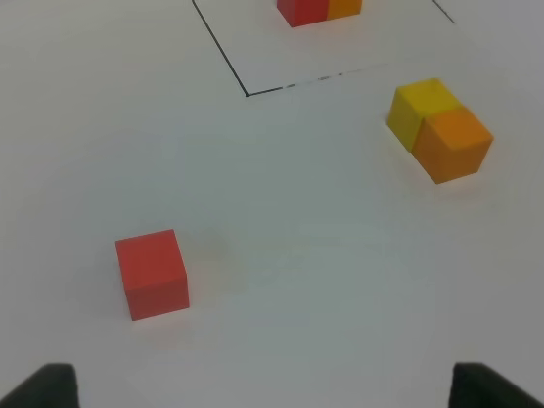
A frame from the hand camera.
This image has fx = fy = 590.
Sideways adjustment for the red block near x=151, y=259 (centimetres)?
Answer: 6.8 to the left
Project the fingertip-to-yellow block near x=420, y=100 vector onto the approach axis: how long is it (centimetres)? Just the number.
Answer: 38.7
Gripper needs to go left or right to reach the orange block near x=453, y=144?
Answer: right
